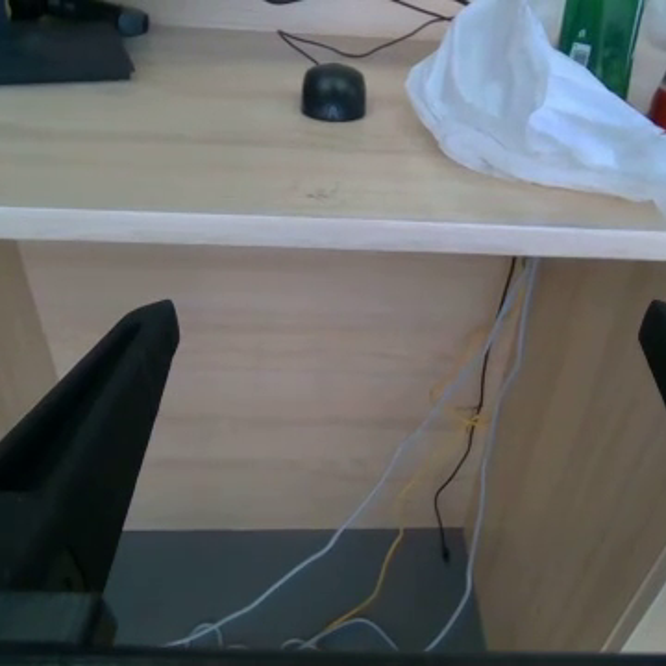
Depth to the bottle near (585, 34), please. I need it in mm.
Roughly 441 mm from the viewpoint.
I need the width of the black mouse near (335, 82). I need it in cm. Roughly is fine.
About 5 cm.
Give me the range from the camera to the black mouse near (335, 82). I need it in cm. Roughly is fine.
Close to 46 cm.
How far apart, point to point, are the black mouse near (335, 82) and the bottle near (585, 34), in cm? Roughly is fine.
Looks like 19 cm.
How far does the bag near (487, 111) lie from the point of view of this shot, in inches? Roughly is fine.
15 in from the camera.
